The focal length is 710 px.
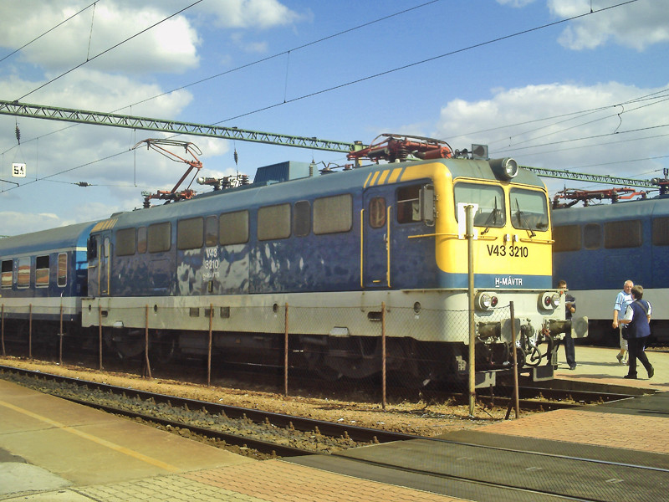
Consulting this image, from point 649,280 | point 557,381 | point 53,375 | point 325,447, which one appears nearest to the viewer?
point 325,447

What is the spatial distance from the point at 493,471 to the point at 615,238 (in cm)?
1524

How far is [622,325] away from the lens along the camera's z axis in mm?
14219

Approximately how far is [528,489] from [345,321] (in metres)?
6.58

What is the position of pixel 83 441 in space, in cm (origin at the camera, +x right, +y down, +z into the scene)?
(-312, 236, 881)

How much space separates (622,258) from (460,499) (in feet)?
52.8

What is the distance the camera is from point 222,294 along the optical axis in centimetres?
1570

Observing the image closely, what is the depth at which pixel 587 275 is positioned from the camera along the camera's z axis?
68.9 feet

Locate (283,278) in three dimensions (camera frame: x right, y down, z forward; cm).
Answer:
(-103, 54, 1415)

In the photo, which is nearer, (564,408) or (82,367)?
(564,408)

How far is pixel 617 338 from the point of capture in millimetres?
21594

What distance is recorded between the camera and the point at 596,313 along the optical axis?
2059cm

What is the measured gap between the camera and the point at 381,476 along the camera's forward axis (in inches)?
270

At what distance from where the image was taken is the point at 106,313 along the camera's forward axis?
19.5 metres

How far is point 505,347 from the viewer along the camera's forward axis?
11609mm

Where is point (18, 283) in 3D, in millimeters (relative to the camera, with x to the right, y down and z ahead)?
(-11129, 1135, 25016)

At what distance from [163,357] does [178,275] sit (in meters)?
2.67

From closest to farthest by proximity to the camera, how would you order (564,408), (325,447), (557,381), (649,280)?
(325,447) < (564,408) < (557,381) < (649,280)

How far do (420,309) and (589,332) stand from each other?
11.9m

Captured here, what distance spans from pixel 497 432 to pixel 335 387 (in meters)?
5.53

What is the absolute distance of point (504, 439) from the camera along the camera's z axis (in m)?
8.45

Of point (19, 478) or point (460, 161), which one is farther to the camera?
point (460, 161)

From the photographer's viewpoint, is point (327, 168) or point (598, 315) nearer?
point (327, 168)
